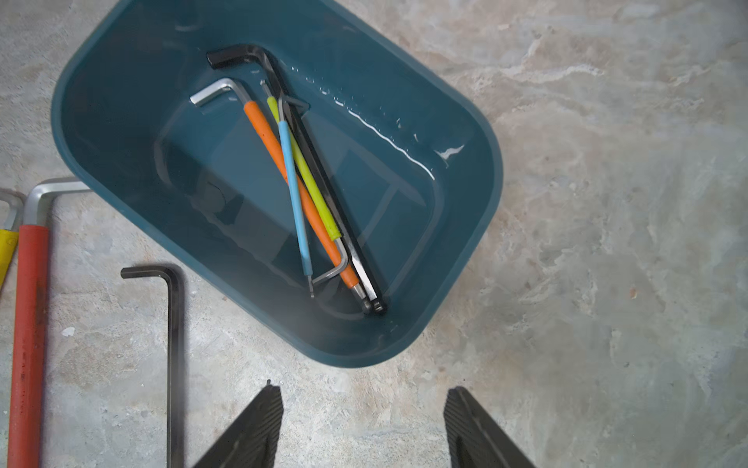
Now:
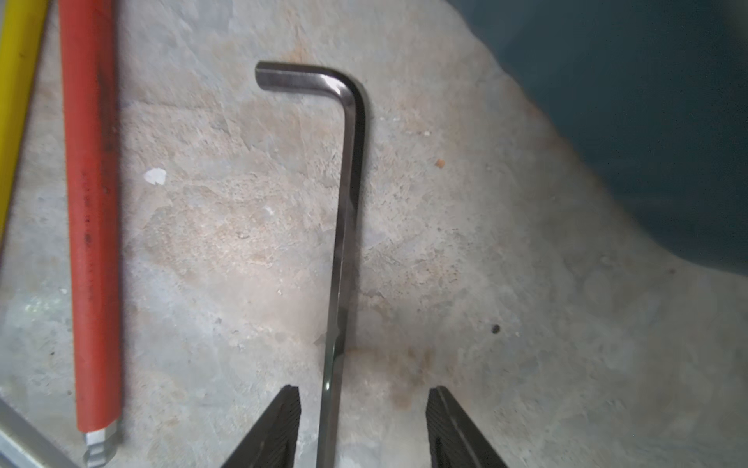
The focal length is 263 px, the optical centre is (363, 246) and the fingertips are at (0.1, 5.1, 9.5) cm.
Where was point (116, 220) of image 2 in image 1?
[42, 361]
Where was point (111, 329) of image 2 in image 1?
[33, 431]
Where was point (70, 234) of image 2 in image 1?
[12, 375]
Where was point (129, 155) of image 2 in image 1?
[53, 322]
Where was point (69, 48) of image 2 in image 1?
[20, 276]
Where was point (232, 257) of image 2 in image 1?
[113, 369]
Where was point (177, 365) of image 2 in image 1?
[78, 447]
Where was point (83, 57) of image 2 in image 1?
[29, 280]
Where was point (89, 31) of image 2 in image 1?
[33, 267]
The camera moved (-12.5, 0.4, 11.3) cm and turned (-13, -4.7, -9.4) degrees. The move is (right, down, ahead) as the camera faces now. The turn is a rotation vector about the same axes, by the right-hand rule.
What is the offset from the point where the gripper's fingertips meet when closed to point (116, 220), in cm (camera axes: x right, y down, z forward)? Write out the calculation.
Same point in image 1: (42, 361)
Lens distortion: small, but non-square pixels can throw off triangulation
Estimated depth ≈ 11.4 cm
Right of the camera = (x - centre x) · depth / focal length = (116 - 363) · 11.4 / 263 = -10.7 cm
Down from the camera = (y - centre y) · depth / focal length = (220 - 246) · 11.4 / 263 = -1.1 cm
From the fingertips = (right, down, depth) - fingertips = (-10.7, -1.1, 11.4) - (0.1, 5.1, 9.5) = (-10.8, -6.2, 1.9) cm
Is that point where the fingertips would close? no
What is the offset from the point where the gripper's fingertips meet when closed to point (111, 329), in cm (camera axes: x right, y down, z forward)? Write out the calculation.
Same point in image 1: (33, 431)
Lens distortion: small, but non-square pixels can throw off triangulation
Estimated depth ≈ 11.4 cm
Right of the camera ≈ -11.0 cm
Down from the camera ≈ 3.4 cm
From the fingertips = (right, down, depth) - fingertips = (-11.0, 3.4, 11.4) - (0.1, 5.1, 9.5) = (-11.1, -1.7, 1.9) cm
Is that point where the fingertips would close? no
